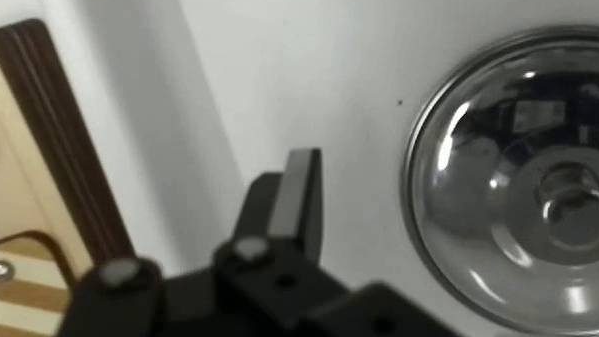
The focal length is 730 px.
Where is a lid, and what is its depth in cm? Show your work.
Pixel: (572, 138)
Opposite edges: (551, 333), (581, 27)
Span in pixels = √((581 − 551)² + (333 − 27)²) = 307 px
Physical span ≈ 9.2 cm
Distance = focal length × physical span / span in pixels = 730 × 9.2 / 307 = 21.9 cm
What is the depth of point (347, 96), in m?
0.213
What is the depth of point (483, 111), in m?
0.206
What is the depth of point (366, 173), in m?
0.218
